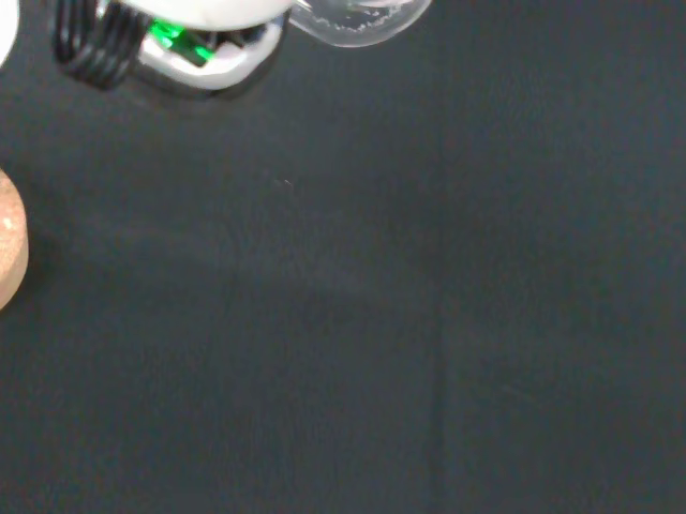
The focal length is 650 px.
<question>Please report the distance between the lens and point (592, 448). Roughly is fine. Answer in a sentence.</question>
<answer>That's 37cm.</answer>
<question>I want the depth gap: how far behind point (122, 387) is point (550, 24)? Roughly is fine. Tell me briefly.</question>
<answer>Around 21cm deeper.</answer>
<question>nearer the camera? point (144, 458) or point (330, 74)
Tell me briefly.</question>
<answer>point (144, 458)</answer>
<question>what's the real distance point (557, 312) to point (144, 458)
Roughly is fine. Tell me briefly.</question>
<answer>Around 25cm.</answer>
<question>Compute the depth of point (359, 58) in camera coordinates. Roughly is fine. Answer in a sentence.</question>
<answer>It's 42cm away.</answer>
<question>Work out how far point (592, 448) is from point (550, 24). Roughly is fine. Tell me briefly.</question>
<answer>Just about 32cm.</answer>
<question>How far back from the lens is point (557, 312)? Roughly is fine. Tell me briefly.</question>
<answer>40cm, roughly.</answer>
